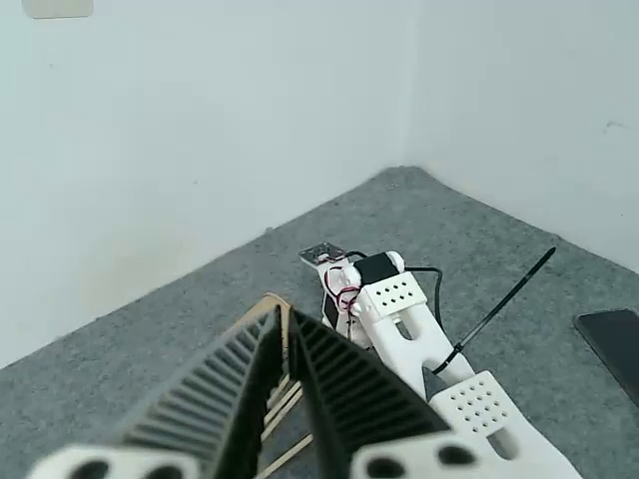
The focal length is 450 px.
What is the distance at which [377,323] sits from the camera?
33.4 cm

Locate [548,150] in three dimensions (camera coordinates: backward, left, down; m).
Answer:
(-0.686, -0.349, -0.137)

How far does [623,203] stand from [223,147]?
55.9cm

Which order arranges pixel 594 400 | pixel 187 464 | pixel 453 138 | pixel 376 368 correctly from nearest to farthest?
pixel 187 464 → pixel 376 368 → pixel 594 400 → pixel 453 138

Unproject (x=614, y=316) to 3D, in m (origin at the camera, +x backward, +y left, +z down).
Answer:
(-0.557, -0.365, 0.094)

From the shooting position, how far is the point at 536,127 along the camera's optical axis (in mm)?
687

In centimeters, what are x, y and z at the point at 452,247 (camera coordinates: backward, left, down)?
(-67.2, -20.0, 1.1)

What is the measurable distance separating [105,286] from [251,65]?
32.7cm

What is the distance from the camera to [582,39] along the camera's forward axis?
595 millimetres

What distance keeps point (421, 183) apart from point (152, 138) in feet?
1.606

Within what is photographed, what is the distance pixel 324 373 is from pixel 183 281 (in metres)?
0.550

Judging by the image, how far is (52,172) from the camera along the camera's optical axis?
0.456 m

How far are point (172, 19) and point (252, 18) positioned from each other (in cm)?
10.4

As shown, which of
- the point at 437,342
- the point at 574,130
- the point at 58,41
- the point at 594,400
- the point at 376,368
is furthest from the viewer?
the point at 574,130

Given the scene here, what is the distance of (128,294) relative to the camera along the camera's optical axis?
0.579 meters

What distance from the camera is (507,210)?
77.4cm

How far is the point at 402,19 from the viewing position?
72.7cm

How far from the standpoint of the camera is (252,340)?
11.0 centimetres

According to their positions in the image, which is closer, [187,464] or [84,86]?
[187,464]

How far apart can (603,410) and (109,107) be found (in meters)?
0.597

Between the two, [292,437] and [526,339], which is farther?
[526,339]

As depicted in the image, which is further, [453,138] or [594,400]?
[453,138]

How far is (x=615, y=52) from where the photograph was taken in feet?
1.885
